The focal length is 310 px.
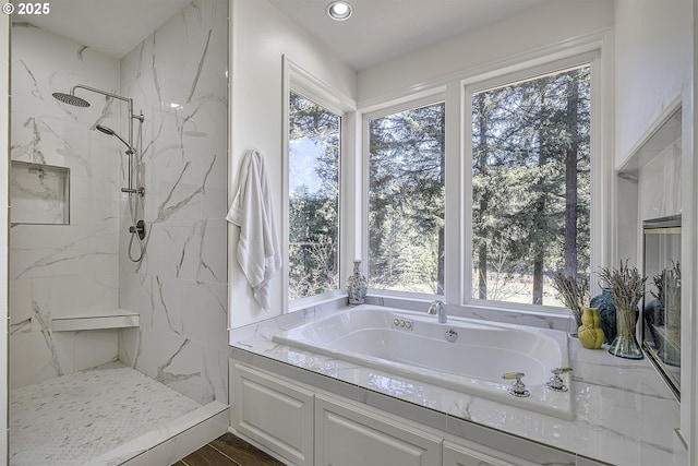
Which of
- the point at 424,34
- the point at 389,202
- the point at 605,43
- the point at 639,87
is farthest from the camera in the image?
the point at 389,202

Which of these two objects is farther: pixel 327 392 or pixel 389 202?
pixel 389 202

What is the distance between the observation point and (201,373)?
2.05 m

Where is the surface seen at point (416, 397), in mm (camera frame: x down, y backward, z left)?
(651, -1241, -265)

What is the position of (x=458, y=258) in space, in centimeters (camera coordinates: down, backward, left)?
(20, -244, -85)

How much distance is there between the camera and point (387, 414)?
1279 millimetres

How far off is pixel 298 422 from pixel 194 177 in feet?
5.29

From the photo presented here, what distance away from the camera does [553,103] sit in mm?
2186

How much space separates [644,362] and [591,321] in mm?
274

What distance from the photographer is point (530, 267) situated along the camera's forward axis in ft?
7.38

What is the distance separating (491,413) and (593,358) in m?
0.87

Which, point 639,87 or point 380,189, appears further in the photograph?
point 380,189

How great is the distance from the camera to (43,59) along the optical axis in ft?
7.75

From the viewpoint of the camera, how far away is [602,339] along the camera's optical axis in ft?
5.62

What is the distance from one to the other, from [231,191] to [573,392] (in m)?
1.93

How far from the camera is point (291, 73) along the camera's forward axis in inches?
90.9

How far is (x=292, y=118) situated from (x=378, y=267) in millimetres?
1508

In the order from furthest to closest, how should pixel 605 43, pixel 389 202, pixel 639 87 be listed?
pixel 389 202 > pixel 605 43 > pixel 639 87

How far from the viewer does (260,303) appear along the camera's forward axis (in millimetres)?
2006

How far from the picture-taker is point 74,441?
5.45ft

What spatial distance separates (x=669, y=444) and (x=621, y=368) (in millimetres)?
621

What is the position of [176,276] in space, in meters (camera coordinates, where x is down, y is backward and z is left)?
(0.31, -2.21, 1.22)

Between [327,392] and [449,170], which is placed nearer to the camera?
[327,392]
